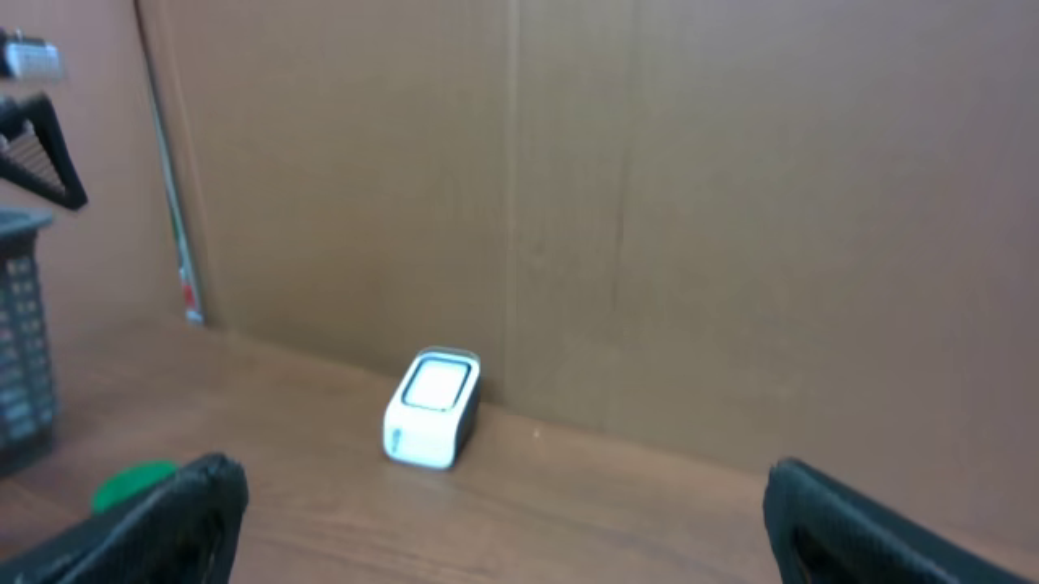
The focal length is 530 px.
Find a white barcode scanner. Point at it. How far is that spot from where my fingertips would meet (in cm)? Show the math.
Where the fingertips would meet: at (513, 482), depth ≈ 9.5 cm
White barcode scanner: at (431, 412), depth ≈ 61.0 cm
Forward = object depth - fingertip depth = 61.0 - 9.5 = 51.5 cm
Right of the fingertips ≈ -9.7 cm
Down from the fingertips ≈ 10.8 cm
Straight-line distance = sqrt(forward^2 + right^2 + down^2) = sqrt(51.5^2 + (-9.7)^2 + 10.8^2) = 53.5 cm
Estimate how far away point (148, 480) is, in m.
0.460
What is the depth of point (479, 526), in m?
0.530
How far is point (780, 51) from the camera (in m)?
0.485
